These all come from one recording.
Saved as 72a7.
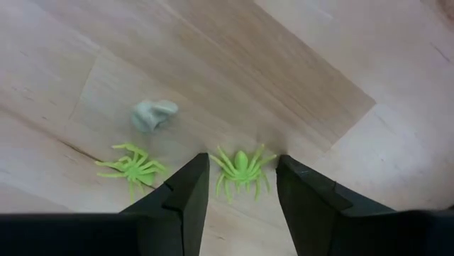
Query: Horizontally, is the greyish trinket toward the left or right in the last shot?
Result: left
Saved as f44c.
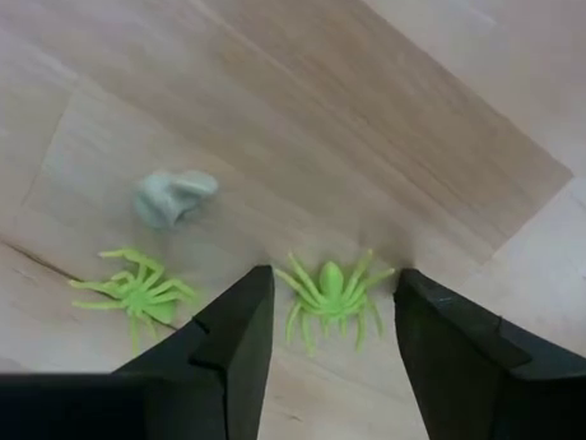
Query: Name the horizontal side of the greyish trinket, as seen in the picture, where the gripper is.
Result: right
